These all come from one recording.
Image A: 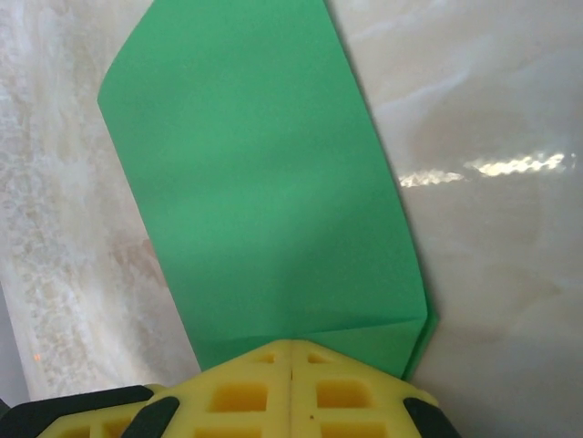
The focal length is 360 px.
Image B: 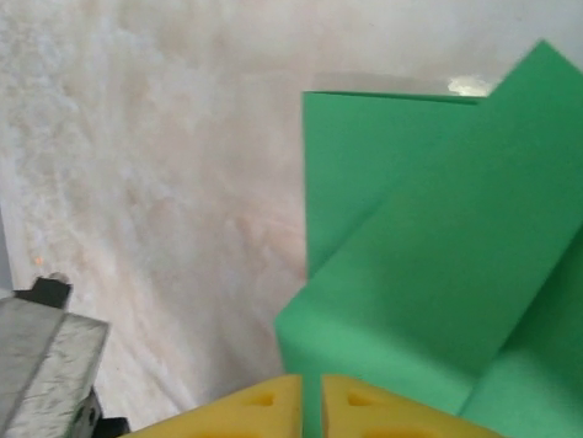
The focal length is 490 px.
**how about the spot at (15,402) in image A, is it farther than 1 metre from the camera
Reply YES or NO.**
NO

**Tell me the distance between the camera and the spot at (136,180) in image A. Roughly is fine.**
Close to 0.14 metres.

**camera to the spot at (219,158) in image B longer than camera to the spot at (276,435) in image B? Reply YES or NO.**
YES

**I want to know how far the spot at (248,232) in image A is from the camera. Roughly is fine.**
Roughly 0.10 metres from the viewpoint.

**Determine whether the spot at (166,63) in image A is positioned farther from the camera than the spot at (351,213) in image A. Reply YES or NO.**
YES

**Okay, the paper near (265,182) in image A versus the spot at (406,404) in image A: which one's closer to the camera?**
It looks like the spot at (406,404) in image A is nearer.

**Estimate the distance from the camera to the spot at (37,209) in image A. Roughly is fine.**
I'd estimate 0.26 metres.

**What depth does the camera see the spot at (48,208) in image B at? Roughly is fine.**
Looks like 0.36 metres.

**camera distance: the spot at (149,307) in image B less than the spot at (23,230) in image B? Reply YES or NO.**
YES

